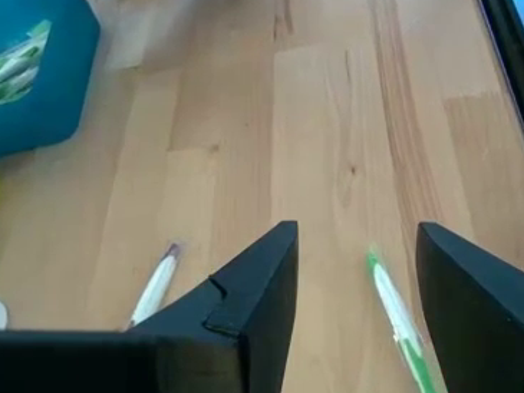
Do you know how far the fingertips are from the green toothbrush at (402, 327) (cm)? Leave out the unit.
19.2
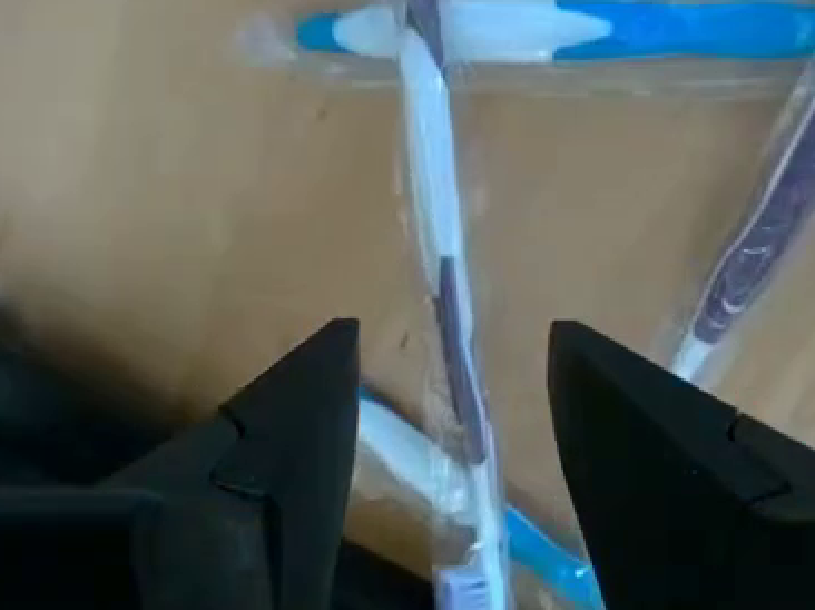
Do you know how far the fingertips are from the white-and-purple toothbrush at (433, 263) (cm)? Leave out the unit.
6.1
